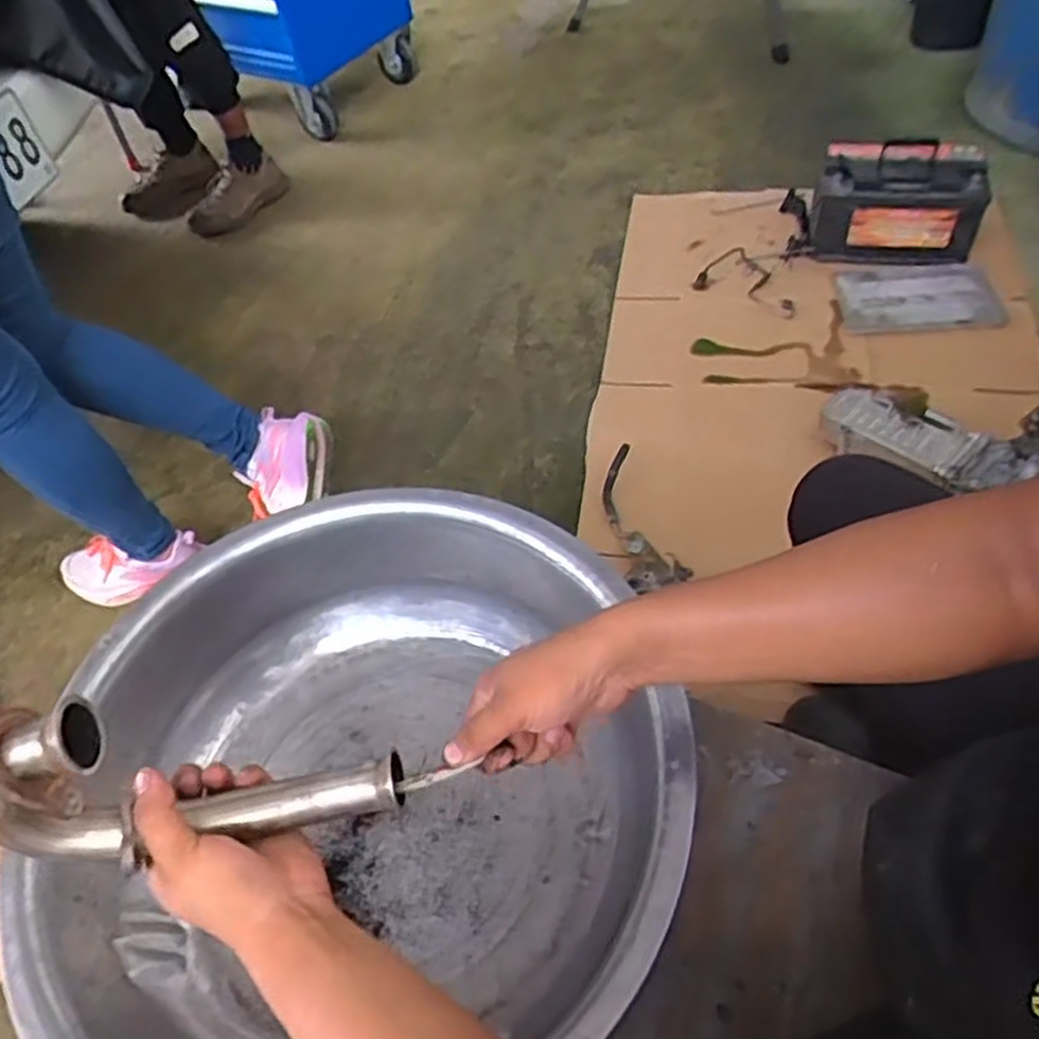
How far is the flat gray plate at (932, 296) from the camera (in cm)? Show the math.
Opposite edges: (837, 304), (999, 296)
Physical span ≈ 31.4 cm
Span in pixels = √((999 − 837)² + (304 − 296)²) = 162 px
Focal length ≈ 810 px
Depth = focal length × physical span / span in pixels = 810 × 31.4 / 162 = 157.0 cm
